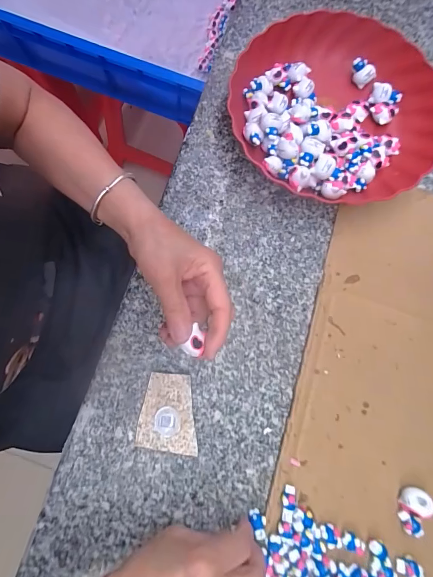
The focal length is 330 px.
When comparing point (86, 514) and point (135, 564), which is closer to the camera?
point (135, 564)

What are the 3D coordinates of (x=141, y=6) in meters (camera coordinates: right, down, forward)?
(-0.160, -0.611, 0.588)

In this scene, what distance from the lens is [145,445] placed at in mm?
364

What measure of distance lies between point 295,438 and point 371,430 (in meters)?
0.079

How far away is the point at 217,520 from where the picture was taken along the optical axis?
38.0cm

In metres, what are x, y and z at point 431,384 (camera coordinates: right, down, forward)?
(0.224, 0.092, 0.405)

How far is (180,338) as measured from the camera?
0.276 m

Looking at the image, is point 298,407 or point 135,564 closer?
point 135,564

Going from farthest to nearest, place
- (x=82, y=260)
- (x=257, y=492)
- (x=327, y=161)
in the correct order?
(x=82, y=260) > (x=257, y=492) > (x=327, y=161)

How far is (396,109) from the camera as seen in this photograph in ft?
1.288

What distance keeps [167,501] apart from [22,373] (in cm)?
22.7

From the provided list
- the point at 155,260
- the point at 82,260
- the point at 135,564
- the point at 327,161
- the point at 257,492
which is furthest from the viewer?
the point at 82,260

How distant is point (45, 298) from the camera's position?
37.2cm

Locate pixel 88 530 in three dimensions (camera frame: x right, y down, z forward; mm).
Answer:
(-128, 225, 365)

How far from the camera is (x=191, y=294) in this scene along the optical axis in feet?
1.036

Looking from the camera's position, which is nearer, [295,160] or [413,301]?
[295,160]

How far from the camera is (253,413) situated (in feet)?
1.272

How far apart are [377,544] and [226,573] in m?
0.155

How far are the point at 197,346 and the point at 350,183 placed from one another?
0.850 ft

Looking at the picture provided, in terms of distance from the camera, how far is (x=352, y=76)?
39.2 centimetres

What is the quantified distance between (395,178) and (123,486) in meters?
0.438

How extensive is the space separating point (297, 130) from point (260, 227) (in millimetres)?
122

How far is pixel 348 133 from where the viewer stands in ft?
1.199
